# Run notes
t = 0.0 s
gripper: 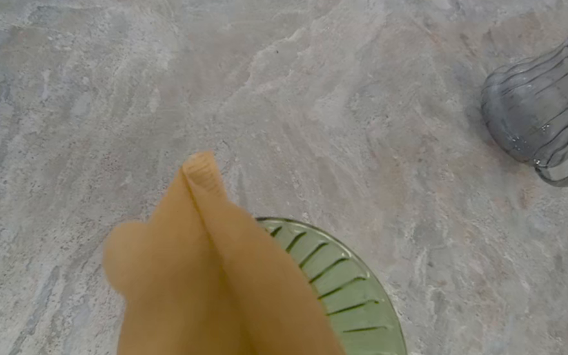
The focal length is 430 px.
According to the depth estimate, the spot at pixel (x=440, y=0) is 0.52 metres from the camera.
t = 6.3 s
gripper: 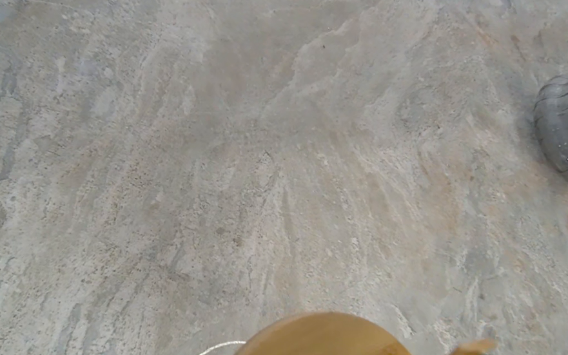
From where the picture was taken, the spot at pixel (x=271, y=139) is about 0.32 metres away.
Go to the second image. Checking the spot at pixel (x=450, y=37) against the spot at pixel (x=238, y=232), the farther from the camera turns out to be the spot at pixel (x=450, y=37).
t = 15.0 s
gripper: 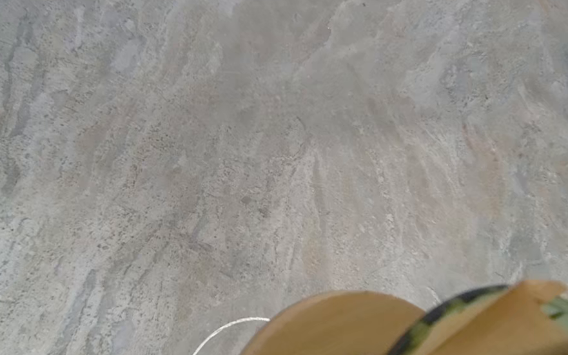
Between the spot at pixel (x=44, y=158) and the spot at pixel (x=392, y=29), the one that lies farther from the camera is the spot at pixel (x=392, y=29).
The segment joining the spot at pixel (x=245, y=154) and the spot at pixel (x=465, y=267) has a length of 0.17 metres.
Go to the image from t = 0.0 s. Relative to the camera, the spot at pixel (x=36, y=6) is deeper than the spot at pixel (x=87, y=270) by 0.06 metres.
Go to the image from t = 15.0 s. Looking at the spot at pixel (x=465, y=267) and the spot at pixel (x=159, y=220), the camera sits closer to the spot at pixel (x=159, y=220).
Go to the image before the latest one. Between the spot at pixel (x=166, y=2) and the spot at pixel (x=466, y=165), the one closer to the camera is the spot at pixel (x=166, y=2).
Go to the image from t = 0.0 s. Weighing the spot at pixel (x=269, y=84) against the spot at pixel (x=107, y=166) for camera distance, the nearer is the spot at pixel (x=107, y=166).
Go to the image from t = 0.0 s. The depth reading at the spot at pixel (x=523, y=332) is 0.40 metres.
